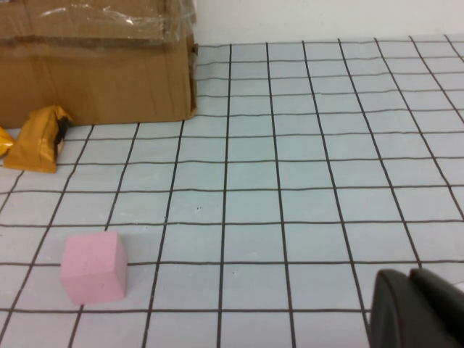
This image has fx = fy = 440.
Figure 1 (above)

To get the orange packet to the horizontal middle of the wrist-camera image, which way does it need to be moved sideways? right
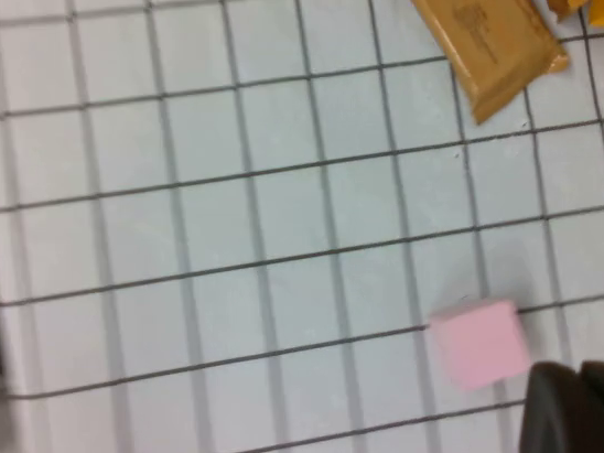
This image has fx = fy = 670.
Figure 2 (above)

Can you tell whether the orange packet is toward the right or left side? right
